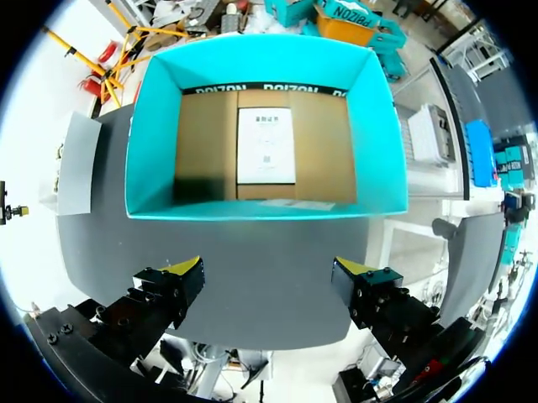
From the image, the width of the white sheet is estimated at 114 mm.
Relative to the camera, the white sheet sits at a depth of 348 mm.
